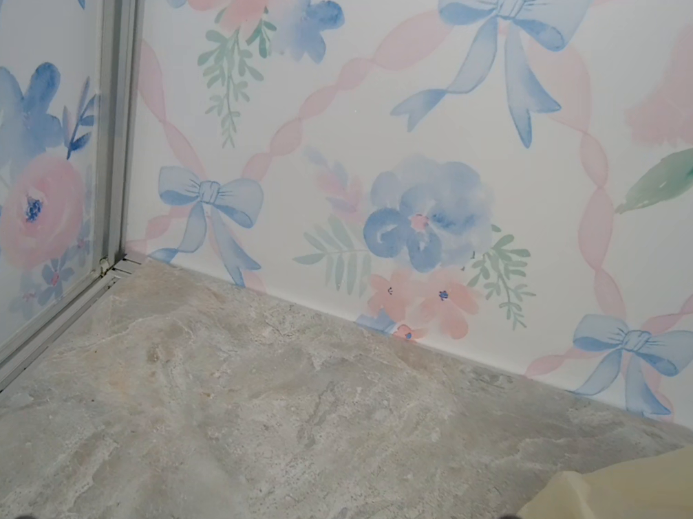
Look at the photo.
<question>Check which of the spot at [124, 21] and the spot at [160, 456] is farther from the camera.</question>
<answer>the spot at [124, 21]</answer>
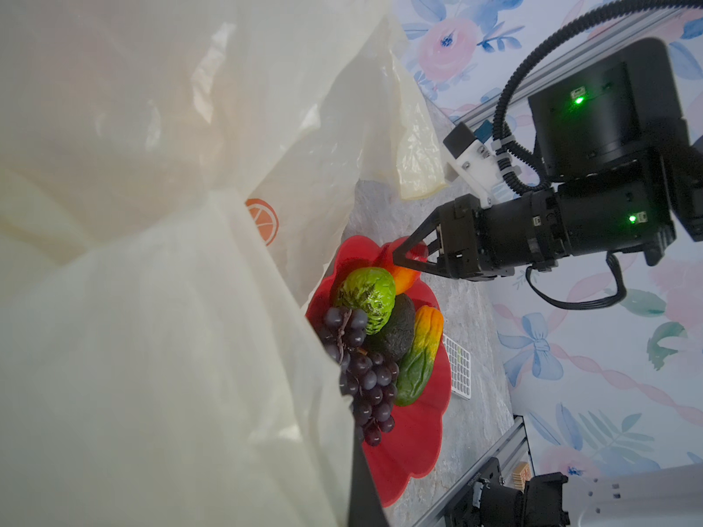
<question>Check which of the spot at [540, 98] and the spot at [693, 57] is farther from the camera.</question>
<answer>the spot at [693, 57]</answer>
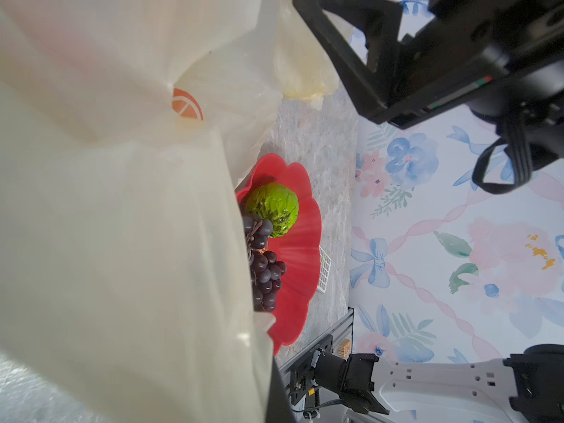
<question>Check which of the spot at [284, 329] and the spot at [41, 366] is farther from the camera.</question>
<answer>the spot at [284, 329]</answer>
